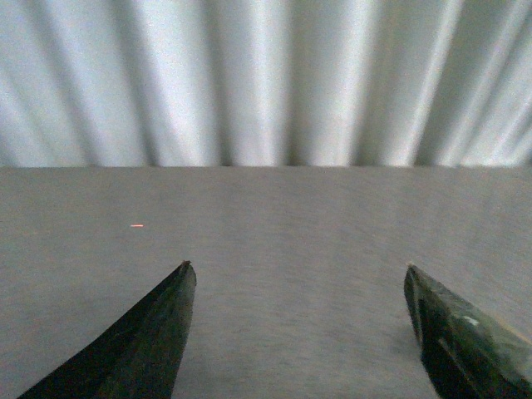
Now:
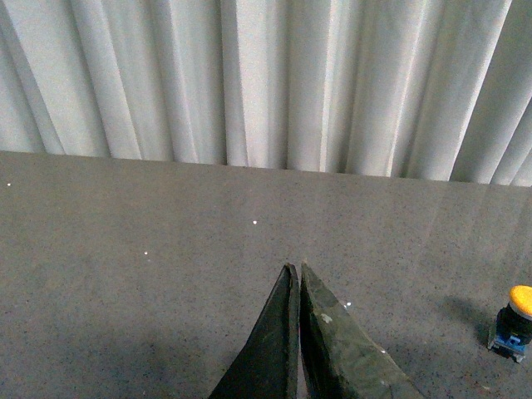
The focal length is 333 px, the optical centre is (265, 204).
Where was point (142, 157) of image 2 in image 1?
[55, 164]
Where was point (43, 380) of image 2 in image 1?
out of view
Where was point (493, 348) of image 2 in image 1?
out of view
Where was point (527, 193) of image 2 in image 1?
[490, 174]
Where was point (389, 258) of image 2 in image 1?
[343, 278]
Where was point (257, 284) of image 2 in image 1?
hidden
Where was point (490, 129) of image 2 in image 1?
[450, 106]
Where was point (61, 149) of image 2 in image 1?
out of view
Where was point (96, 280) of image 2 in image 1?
out of view
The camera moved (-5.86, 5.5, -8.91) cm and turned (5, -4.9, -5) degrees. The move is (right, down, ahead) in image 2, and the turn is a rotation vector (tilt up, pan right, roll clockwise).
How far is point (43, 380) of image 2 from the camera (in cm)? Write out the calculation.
In image 1: out of view, so can't triangulate
Depth by eye ≈ 31.4 cm
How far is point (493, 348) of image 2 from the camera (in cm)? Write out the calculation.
In image 1: out of view, so can't triangulate
Depth by eye ≈ 34.2 cm
